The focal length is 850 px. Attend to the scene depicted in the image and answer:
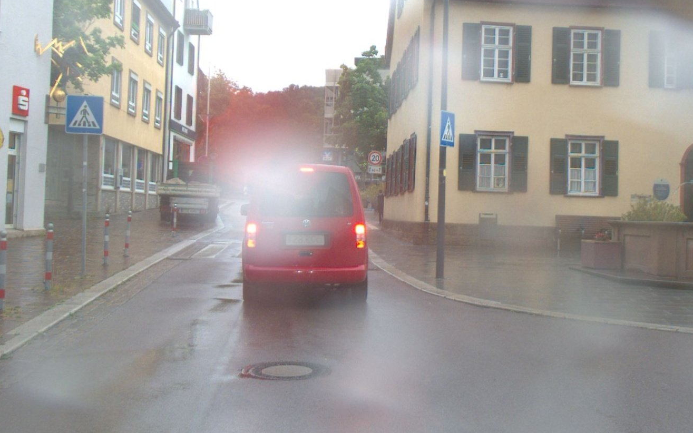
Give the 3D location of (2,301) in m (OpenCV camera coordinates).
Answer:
(-3.94, 0.93, 9.92)

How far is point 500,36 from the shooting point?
94.0ft

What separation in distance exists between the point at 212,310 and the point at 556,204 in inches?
620

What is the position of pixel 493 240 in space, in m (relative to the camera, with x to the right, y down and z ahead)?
(4.20, 0.66, 24.22)

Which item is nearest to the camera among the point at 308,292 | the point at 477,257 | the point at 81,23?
the point at 308,292

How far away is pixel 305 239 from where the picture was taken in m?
11.0

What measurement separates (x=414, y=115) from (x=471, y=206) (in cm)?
366

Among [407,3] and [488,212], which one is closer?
[488,212]

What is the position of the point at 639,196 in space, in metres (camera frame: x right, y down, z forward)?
(8.51, -0.56, 24.51)

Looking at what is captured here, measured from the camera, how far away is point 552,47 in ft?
80.3

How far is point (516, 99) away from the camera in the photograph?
24445 millimetres

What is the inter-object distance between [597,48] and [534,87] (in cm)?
223

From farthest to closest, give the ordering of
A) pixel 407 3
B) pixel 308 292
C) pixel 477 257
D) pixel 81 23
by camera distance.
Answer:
1. pixel 407 3
2. pixel 81 23
3. pixel 477 257
4. pixel 308 292

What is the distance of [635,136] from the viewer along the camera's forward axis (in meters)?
24.6

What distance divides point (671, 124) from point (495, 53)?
555 cm

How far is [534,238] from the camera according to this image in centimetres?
2434

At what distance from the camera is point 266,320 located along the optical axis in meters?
10.9

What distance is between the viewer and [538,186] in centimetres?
2443

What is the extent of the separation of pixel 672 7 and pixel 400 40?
10995 millimetres

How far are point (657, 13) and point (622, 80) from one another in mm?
2170

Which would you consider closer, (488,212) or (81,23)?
(488,212)

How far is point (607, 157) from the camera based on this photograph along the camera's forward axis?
24.5 metres
